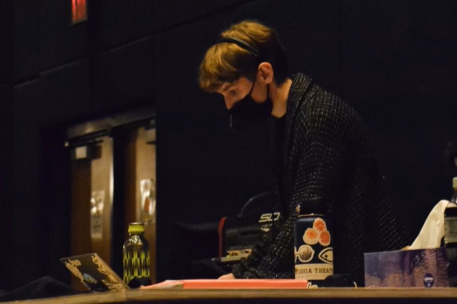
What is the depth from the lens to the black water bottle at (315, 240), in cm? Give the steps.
Edges: (312, 198), (315, 281)
Real size across the view: about 19.6 cm
Apparent size = sqrt((315 - 312)^2 + (281 - 198)^2) = 83 px
Focal length: about 2210 px
Distance = focal length * real size / apparent size = 2210 * 19.6 / 83 = 521.9 cm
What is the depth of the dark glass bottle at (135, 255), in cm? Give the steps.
Edges: (135, 222), (137, 287)
Real size across the view: about 18.0 cm
Apparent size = sqrt((137 - 135)^2 + (287 - 222)^2) = 65 px
Distance = focal length * real size / apparent size = 2210 * 18.0 / 65 = 612.0 cm
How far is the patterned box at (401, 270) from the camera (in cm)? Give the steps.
Edges: (363, 271), (448, 267)
Real size across the view: about 19.2 cm
Apparent size = sqrt((448 - 363)^2 + (271 - 267)^2) = 85 px
Distance = focal length * real size / apparent size = 2210 * 19.2 / 85 = 499.2 cm
